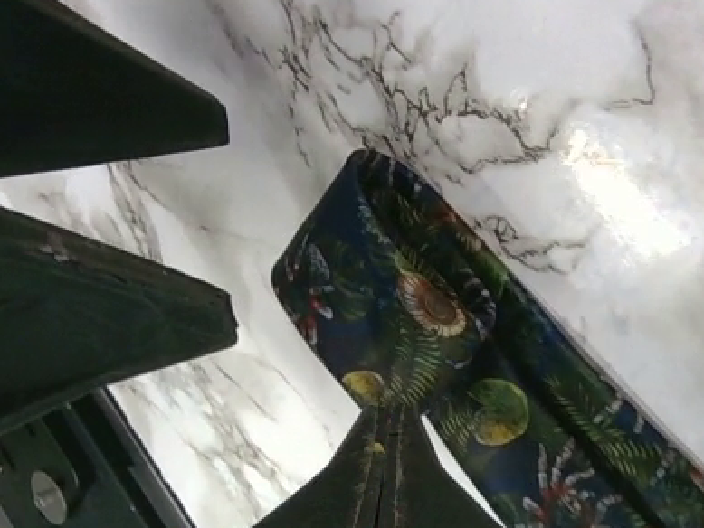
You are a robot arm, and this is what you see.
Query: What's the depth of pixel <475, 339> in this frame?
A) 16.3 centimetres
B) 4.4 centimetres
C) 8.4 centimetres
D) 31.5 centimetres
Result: A
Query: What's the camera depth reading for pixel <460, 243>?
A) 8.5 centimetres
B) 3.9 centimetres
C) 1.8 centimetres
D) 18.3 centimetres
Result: D
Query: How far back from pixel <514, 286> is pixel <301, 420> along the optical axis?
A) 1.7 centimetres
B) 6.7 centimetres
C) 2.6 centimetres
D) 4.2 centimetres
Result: B
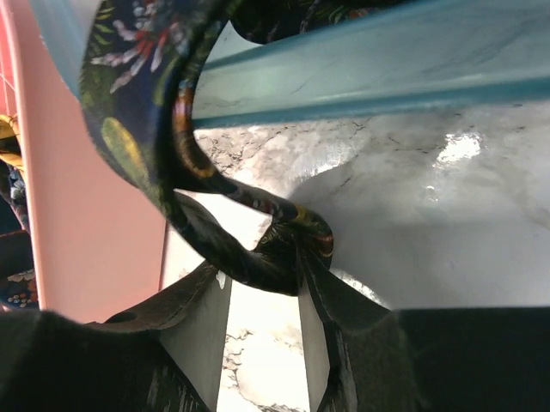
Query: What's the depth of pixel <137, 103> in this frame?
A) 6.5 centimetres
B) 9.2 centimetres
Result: A
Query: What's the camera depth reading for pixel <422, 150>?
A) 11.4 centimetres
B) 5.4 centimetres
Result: A
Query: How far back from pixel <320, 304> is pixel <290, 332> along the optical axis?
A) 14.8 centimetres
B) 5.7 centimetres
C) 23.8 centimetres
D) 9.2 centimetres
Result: D
